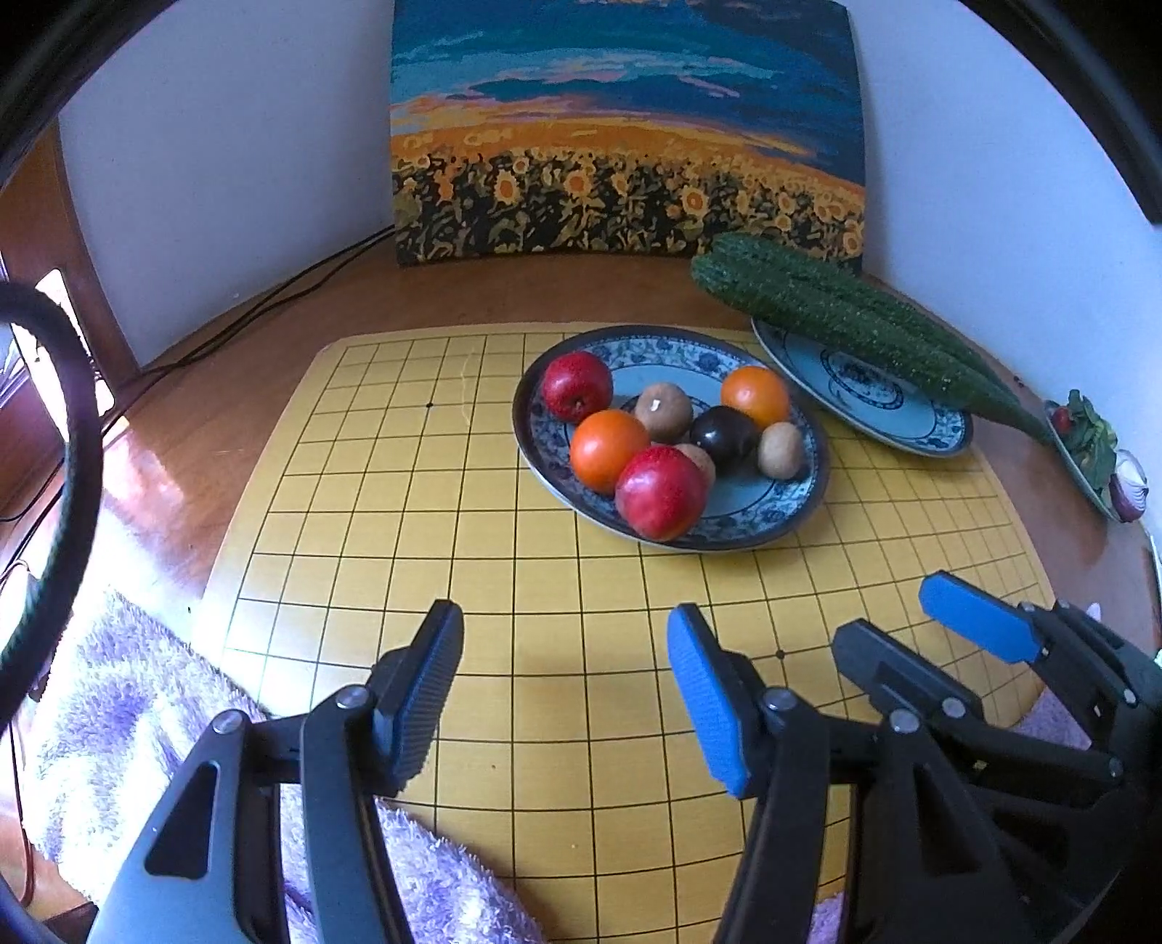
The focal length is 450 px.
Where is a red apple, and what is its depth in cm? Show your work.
Pixel: (574, 385)
Endpoints: (545, 402), (608, 369)
Size in pixels = sqrt((608 - 545)^2 + (402 - 369)^2) = 71 px
True size: about 3.1 cm
Distance from the camera = focal length * true size / size in pixels = 450 * 3.1 / 71 = 19.6 cm
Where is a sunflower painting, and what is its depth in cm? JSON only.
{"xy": [607, 125], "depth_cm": 29.5}
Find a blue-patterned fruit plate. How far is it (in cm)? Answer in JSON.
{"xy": [752, 509], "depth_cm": 17.3}
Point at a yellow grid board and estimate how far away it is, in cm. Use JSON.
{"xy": [389, 496], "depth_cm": 18.2}
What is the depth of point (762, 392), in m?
0.182
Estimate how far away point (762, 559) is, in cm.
16.5
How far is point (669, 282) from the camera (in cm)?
32.9
